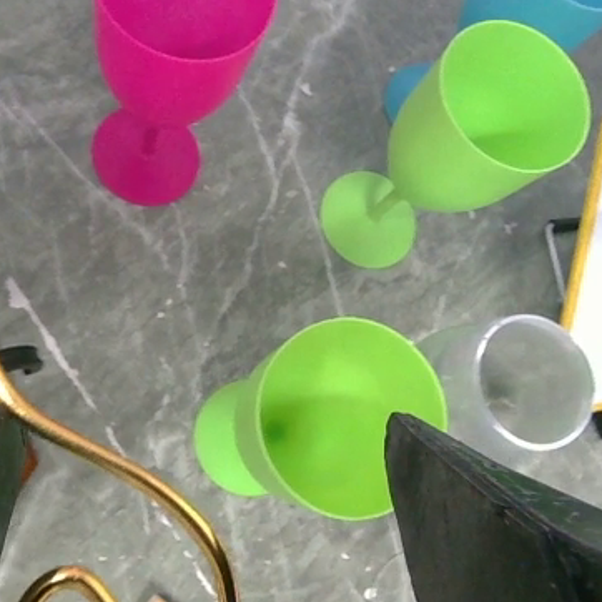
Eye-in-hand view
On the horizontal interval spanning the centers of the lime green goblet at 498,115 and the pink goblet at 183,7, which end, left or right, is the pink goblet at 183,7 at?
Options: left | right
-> left
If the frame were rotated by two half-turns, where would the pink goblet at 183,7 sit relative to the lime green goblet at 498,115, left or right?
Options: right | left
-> left
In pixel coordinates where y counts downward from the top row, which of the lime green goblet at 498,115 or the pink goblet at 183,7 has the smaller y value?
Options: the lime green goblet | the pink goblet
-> the pink goblet
